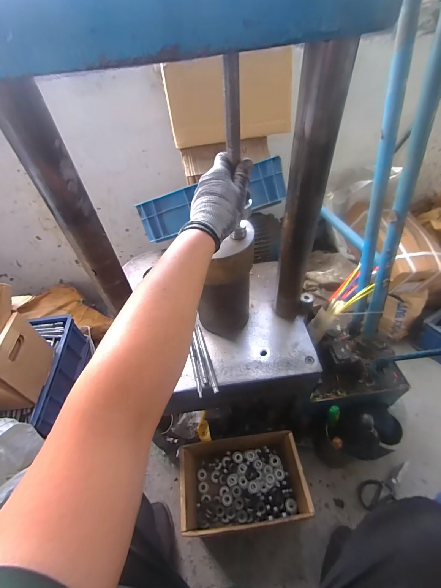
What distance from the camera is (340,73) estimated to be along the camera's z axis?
1.117 ft

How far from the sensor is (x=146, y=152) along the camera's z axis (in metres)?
0.912

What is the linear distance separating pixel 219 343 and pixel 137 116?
75.0cm

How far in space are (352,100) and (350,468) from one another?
1.178 m

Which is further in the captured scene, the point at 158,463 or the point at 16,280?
the point at 16,280

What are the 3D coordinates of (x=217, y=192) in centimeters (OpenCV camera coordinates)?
(-0.4, -14.5, 38.4)

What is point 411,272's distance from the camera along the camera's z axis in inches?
35.58

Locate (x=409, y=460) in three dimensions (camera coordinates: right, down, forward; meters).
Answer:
(0.584, 0.516, 0.794)

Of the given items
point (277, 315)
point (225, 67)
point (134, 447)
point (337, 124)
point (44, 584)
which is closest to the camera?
point (44, 584)

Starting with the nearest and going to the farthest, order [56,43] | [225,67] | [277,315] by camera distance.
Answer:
[56,43] → [225,67] → [277,315]

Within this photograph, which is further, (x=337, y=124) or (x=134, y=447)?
(x=337, y=124)

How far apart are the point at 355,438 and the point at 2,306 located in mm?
981

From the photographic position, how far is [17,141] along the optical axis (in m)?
0.342

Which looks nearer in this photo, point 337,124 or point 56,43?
point 56,43

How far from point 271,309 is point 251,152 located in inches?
17.29

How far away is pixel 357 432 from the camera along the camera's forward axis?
0.681 m

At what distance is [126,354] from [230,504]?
2.396ft

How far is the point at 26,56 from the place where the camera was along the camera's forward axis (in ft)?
0.853

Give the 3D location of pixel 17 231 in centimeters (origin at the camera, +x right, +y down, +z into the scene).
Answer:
(-83.6, -25.7, 109.3)

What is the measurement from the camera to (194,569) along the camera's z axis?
65.9 cm

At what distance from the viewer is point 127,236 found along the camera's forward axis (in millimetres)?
1135

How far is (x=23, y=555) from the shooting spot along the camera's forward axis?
0.511ft

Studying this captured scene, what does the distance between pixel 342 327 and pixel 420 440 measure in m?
0.494
